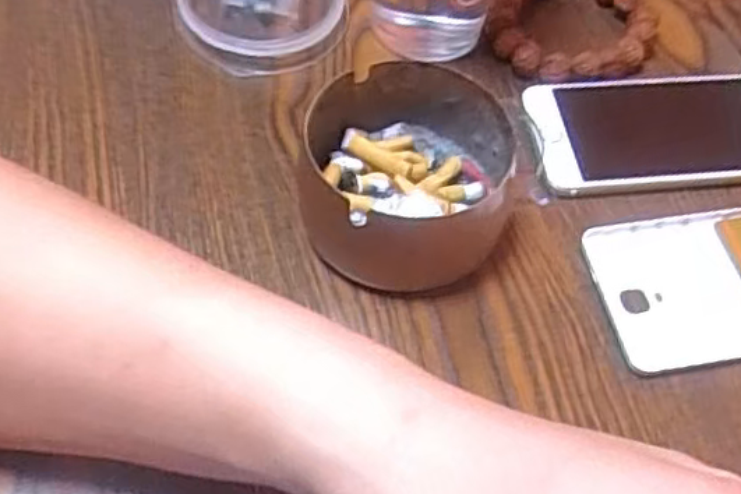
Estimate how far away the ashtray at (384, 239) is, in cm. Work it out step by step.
Endpoints: (407, 61), (407, 295)
Real size ~ 9.8 cm
Size in the image = 295 - 61 = 234 px
Focal length ~ 840 px
Depth = focal length * real size / size in the image = 840 * 9.8 / 234 = 35.2 cm
